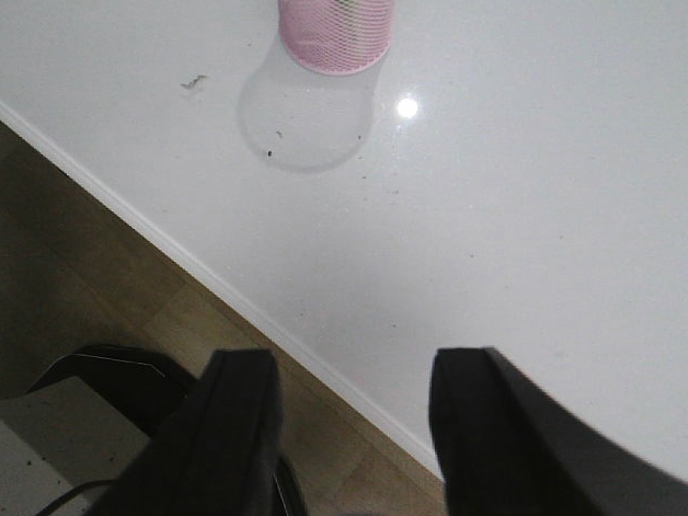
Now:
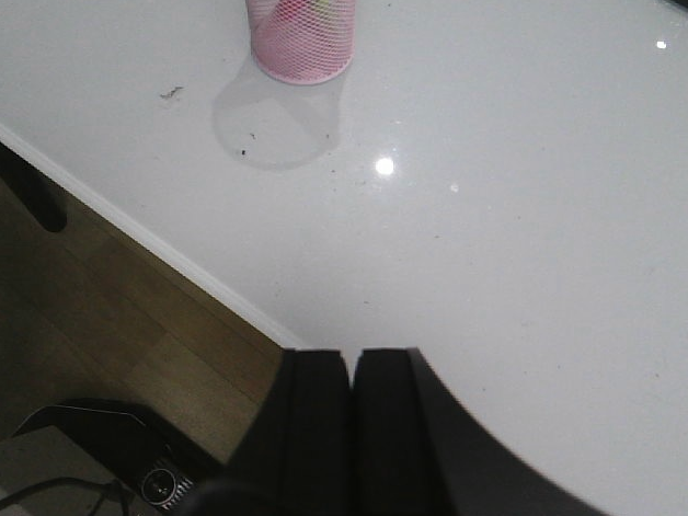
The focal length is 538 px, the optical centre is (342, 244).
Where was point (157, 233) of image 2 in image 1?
[178, 242]
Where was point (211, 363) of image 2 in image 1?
[229, 315]
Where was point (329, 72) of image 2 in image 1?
[363, 63]
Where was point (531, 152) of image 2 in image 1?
[580, 162]
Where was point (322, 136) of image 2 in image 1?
[354, 136]
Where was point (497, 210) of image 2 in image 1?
[538, 228]
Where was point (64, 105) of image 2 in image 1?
[79, 93]
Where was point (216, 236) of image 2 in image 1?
[239, 246]
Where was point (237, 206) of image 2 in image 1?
[261, 214]
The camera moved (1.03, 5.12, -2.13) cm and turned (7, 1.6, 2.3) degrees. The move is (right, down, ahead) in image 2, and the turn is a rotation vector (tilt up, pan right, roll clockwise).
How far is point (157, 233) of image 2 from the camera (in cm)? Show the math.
Match in image 1: (178, 242)
Lens distortion: small
Without the rotation = (178, 242) rotated by (-7, -1.6, -2.3) degrees = (161, 315)
Disparity in y = 315 - 233 = 82 px
Pixels from centre = 315 - 244 = 71 px
Depth = (focal length * move down - pixels from centre * move ahead) / disparity = (538 * 5.12 - 71 * (-2.13)) / 82 = (2754.56 - (-151.23)) / 82 = 2905.79 / 82 = 35.4 cm
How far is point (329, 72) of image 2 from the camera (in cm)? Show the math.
Match in image 1: (363, 63)
Lens distortion: small
Without the rotation = (363, 63) rotated by (-7, -1.6, -2.3) degrees = (342, 133)
Disparity in y = 133 - 72 = 61 px
Pixels from centre = 133 - 244 = -111 px
Depth = (focal length * move down - pixels from centre * move ahead) / disparity = (538 * 5.12 - (-111) * (-2.13)) / 61 = (2754.56 - 236.43) / 61 = 2518.13 / 61 = 41.3 cm
